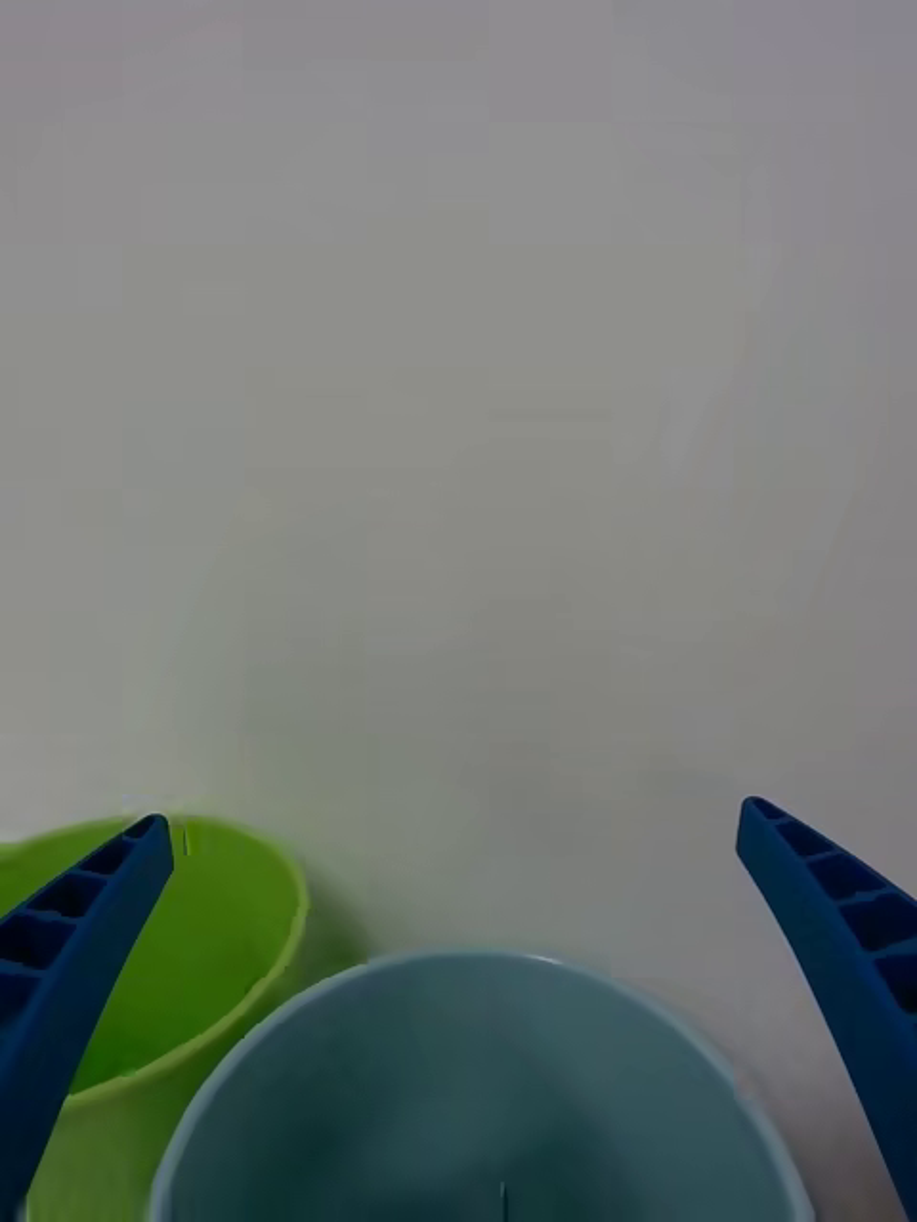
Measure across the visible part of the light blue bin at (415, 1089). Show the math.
Physical size ≈ 15.5 cm
Edges: (203, 1087), (732, 1087)
Apparent size = 732 - 203 = 529 px
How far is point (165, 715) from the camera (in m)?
0.39
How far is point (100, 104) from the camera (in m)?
0.31
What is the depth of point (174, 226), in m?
0.31
